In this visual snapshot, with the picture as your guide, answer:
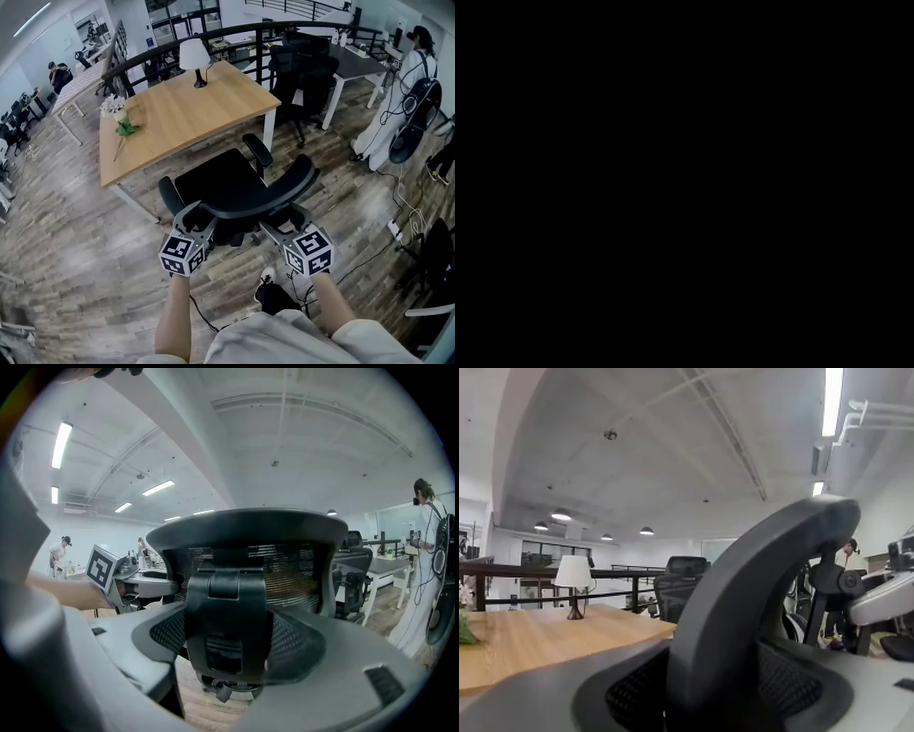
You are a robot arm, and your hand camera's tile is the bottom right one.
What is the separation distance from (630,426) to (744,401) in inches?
75.38

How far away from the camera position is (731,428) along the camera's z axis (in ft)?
7.718

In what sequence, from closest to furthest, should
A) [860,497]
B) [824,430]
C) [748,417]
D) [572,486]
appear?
[824,430]
[748,417]
[860,497]
[572,486]

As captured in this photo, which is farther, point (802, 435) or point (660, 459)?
point (660, 459)

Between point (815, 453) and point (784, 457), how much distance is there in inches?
45.01

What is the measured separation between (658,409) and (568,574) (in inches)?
106.69

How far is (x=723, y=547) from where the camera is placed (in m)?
5.320

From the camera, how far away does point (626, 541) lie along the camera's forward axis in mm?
6252

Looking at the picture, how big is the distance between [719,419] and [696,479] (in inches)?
85.01

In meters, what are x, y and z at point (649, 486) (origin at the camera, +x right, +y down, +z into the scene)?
(-1.072, -1.836, 4.829)

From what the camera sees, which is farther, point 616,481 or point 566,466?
point 616,481

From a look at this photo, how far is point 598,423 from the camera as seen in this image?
246.9cm

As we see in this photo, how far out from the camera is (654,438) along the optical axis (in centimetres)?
293.5

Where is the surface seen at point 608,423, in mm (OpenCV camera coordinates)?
(-1364, -2158, 2490)

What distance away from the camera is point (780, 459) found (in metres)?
3.050

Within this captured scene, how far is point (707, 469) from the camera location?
3.892 m

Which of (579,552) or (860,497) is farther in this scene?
(579,552)

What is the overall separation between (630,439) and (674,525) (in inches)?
125.67

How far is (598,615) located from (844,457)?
4.175 meters

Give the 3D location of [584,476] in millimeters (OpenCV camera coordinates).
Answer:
(-2719, -1956, 4108)

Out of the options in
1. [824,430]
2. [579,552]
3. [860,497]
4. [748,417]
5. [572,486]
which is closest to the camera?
[824,430]

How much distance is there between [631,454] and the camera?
342.1 cm

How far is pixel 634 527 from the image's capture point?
616.2 centimetres
